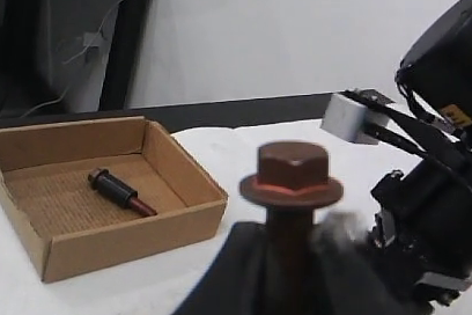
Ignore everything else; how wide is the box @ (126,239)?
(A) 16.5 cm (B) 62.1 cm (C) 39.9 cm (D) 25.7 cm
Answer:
A
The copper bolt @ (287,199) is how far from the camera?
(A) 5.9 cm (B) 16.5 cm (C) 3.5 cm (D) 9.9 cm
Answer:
D
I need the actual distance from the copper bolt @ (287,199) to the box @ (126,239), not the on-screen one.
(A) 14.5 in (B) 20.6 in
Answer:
A
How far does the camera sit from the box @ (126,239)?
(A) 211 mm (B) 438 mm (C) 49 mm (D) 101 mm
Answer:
B
